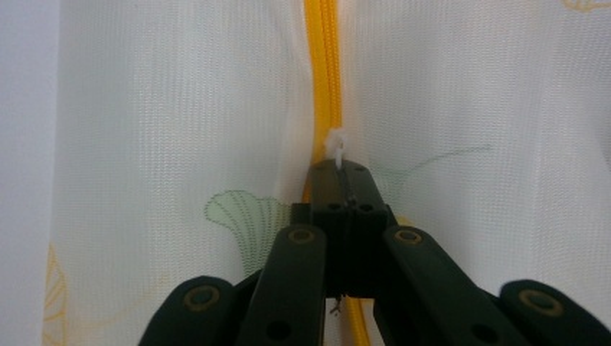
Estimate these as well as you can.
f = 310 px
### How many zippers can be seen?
One

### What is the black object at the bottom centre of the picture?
A robot gripper

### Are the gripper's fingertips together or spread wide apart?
Together

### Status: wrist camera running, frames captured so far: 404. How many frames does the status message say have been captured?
The status message says 404 frames have been captured.

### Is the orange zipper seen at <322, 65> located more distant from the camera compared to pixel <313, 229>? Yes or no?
yes

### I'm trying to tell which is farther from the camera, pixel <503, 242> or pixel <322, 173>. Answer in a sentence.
Pixel <503, 242> is further away.

